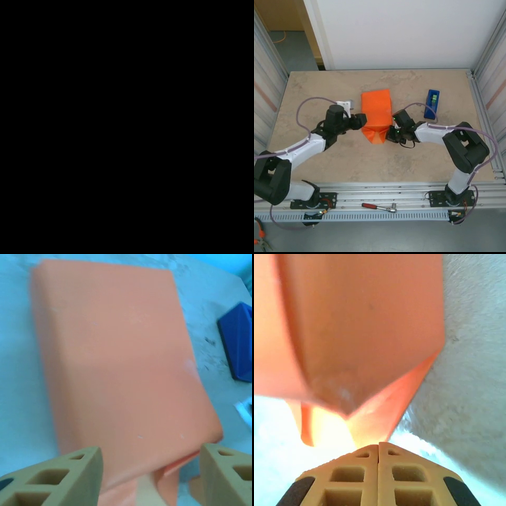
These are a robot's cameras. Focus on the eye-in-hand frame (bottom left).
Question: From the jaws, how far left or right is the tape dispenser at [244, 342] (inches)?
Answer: It comes to 7.3 inches right.

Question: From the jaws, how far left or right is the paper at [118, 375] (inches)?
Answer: It comes to 1.1 inches left.

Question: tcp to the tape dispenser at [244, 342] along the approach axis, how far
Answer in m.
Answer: That'd be 0.317 metres.

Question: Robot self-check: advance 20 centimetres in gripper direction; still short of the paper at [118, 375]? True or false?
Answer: False.

